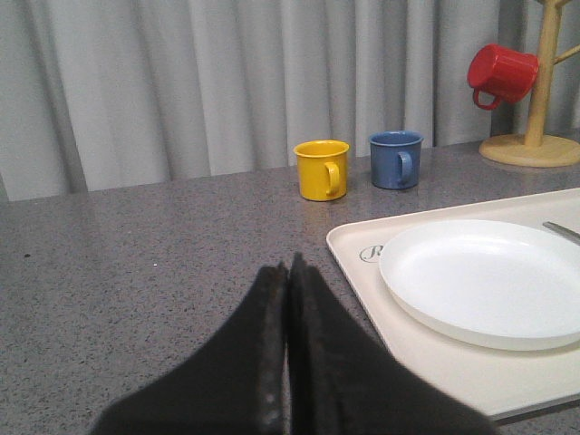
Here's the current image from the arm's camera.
the depth at pixel column 22, row 305? (in meters) Roughly is fine. Number only. 0.44
Which object lies further away from the lens, pixel column 476, row 45 or pixel column 111, row 401? pixel column 476, row 45
What's the distance to pixel column 7, row 331 from the camera position? (in meters) Roughly is fine. Number only. 0.40
Measured from the camera, is pixel column 425, row 274 farther than pixel column 154, row 226? no
how far away is pixel column 141, row 123 from the camera in this shot
(in meters) Roughly is fine. Number only. 0.72
Straight-line distance, pixel column 22, row 305 to pixel column 425, row 274? (in meters) Roughly is fine. Number only. 0.39
